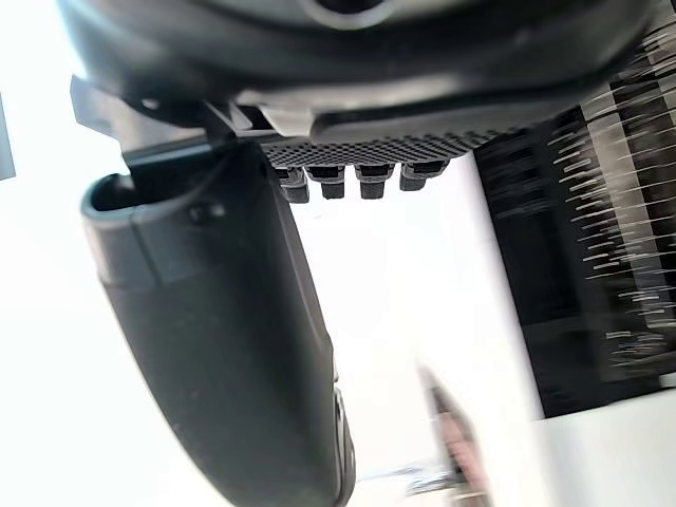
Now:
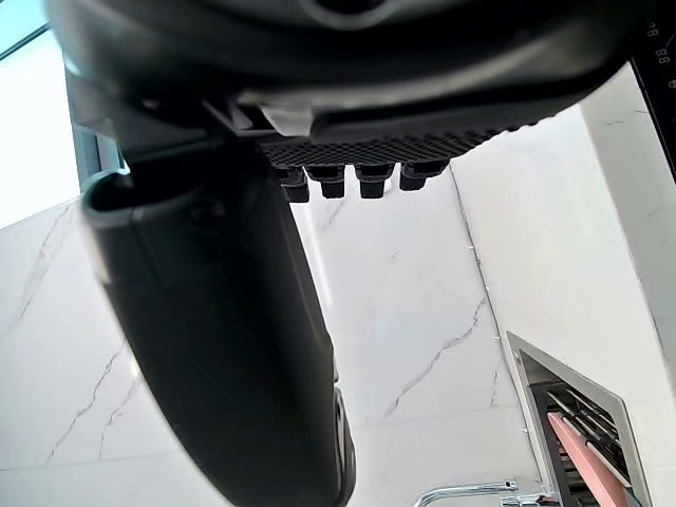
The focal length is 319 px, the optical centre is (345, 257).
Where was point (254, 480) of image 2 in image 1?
on the gripper
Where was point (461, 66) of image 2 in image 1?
on the gripper
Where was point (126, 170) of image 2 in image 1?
on the gripper
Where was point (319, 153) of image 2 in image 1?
on the gripper
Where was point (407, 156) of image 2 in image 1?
on the gripper
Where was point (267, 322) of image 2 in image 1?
on the gripper
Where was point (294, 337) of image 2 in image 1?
on the gripper
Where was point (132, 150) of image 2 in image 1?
on the gripper
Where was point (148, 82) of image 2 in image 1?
on the gripper
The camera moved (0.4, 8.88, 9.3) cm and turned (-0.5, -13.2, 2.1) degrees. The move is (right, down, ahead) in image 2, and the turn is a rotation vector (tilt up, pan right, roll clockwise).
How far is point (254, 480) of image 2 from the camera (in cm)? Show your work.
Match in image 1: it moves with the camera, so can't triangulate
Depth ≈ 6.8 cm
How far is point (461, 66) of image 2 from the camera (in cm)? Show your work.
Match in image 1: it moves with the camera, so can't triangulate
Depth ≈ 4.9 cm
